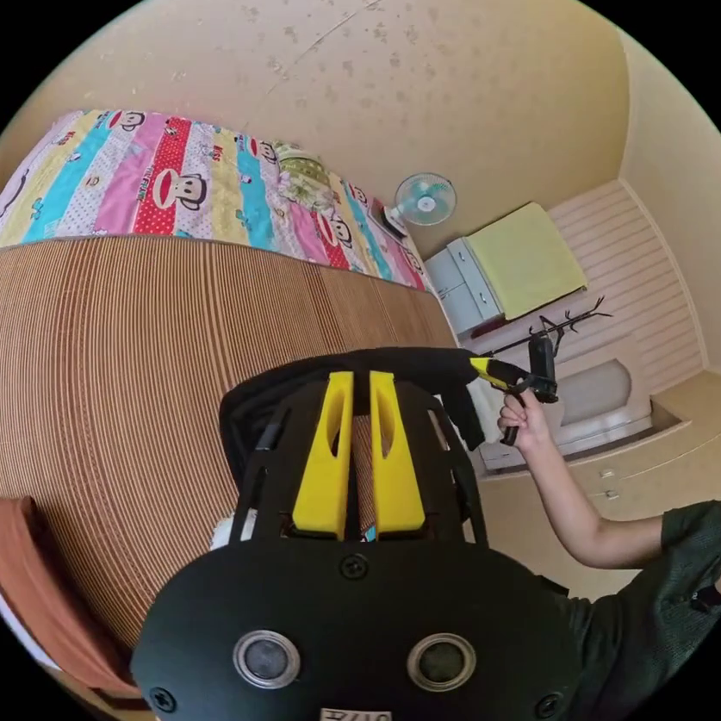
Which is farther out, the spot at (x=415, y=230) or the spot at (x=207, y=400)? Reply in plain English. Of the two, the spot at (x=415, y=230) and the spot at (x=207, y=400), the farther is the spot at (x=415, y=230).
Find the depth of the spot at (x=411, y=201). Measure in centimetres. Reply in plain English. From where the picture was taken, the spot at (x=411, y=201) is about 114.9 cm away.
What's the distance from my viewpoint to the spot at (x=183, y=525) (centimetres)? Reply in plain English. The depth of the spot at (x=183, y=525) is 26.1 cm.
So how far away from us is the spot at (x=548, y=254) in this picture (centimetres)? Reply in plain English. In camera coordinates, the spot at (x=548, y=254) has a depth of 159.9 cm.
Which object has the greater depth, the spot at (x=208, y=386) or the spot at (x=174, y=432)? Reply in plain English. Comparing the spot at (x=174, y=432) and the spot at (x=208, y=386), the more distant object is the spot at (x=208, y=386).
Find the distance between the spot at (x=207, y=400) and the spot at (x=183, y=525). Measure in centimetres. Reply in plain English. The spot at (x=207, y=400) and the spot at (x=183, y=525) sit about 21.7 cm from each other.
